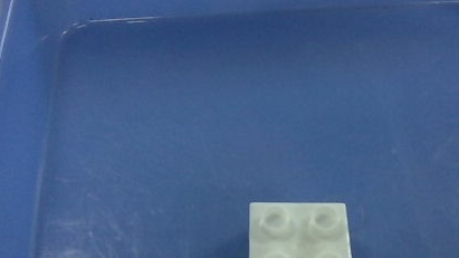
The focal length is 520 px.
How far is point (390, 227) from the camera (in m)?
0.191
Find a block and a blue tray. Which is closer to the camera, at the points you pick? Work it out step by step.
Block: pixel (300, 254), depth ~ 15.9 cm
Blue tray: pixel (422, 76), depth ~ 23.5 cm
Depths: 15.9 < 23.5
Closer: block
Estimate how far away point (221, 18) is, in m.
0.253
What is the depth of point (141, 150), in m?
0.206
